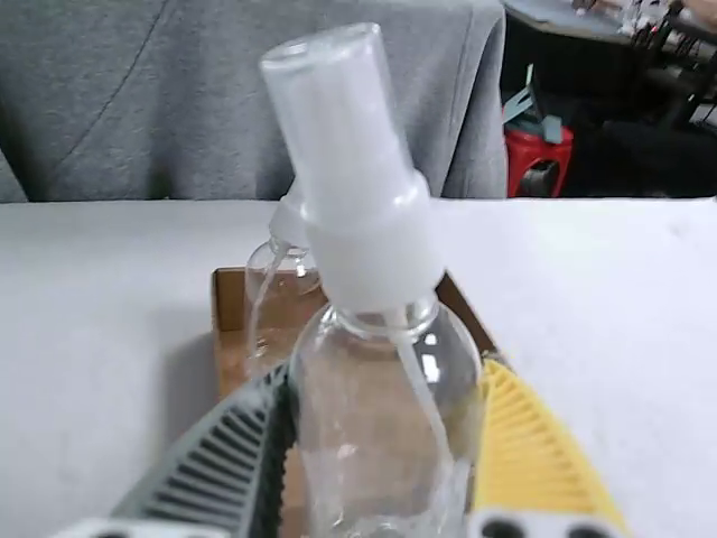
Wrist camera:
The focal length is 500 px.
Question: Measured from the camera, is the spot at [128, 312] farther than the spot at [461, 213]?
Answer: No

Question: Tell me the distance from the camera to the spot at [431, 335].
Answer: Approx. 101 mm

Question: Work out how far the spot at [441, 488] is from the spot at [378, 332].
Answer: Approx. 43 mm

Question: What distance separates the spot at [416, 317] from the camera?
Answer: Approx. 98 mm

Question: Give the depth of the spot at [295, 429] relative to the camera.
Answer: Approx. 115 mm

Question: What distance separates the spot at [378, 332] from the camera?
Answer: Approx. 97 mm

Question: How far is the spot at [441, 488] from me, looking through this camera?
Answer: Approx. 114 mm

